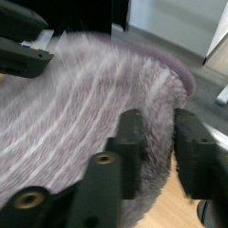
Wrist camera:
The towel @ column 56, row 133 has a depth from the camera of 164 millimeters.
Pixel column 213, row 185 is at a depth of 69 millimeters.
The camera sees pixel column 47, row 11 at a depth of 1347 millimeters.
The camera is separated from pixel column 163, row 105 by 96 millimeters.
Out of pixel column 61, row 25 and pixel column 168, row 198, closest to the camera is pixel column 168, row 198.
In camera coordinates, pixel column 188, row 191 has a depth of 76 millimeters.
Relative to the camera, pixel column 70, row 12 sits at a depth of 1377 millimeters.
